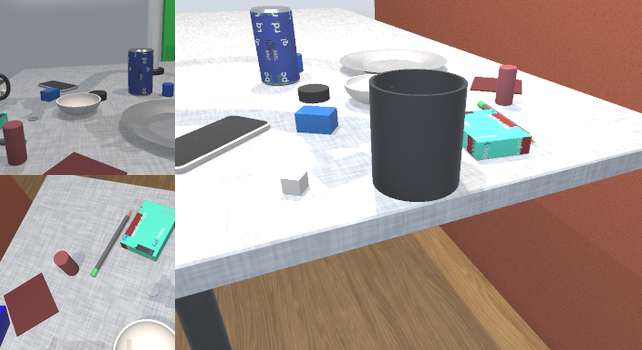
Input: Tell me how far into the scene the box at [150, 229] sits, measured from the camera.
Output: 42.8 centimeters
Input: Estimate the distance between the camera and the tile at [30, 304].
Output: 46.7 centimeters
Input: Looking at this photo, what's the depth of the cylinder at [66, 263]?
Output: 41.8 centimeters
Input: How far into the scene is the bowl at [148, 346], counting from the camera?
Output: 37.8 centimeters
